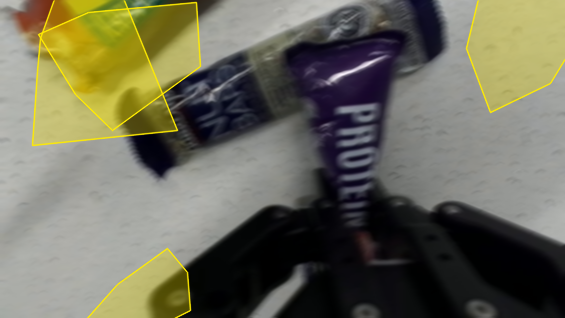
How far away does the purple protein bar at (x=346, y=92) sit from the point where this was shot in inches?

4.6 inches.

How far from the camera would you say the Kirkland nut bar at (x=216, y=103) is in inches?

Looks like 5.9 inches.

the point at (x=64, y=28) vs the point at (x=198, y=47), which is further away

My answer is the point at (x=198, y=47).

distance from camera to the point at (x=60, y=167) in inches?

The point at (x=60, y=167) sits about 7.1 inches away.

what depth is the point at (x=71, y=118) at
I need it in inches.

Approximately 6.7 inches.

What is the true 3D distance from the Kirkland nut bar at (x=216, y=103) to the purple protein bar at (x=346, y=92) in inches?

approx 2.5 inches

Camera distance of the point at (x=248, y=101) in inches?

Estimated at 5.9 inches.

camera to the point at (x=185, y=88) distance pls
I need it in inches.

Approximately 5.9 inches.

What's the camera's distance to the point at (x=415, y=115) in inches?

It's 6.7 inches away.

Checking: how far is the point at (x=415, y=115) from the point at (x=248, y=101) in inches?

Approximately 3.5 inches.

